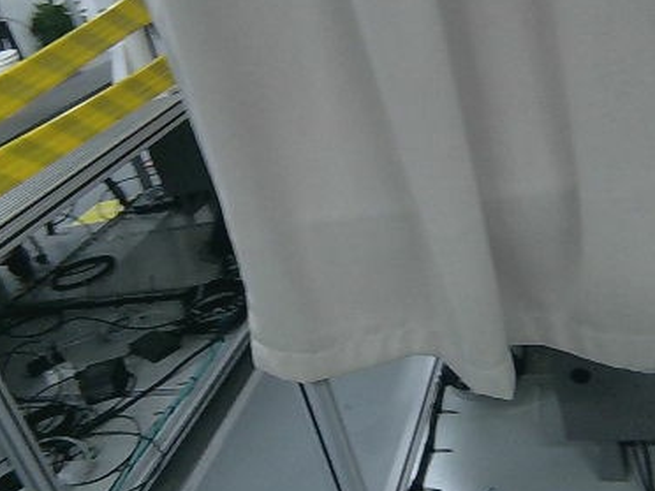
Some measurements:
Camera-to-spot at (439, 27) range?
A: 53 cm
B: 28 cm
A

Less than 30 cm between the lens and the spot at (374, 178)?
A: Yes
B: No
B

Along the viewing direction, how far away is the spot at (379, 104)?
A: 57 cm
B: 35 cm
A

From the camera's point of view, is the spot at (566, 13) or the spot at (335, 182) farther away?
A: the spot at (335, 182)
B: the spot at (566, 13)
A

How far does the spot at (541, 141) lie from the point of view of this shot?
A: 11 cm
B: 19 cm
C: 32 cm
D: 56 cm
D

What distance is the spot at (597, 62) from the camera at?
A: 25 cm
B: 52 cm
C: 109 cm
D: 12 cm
B

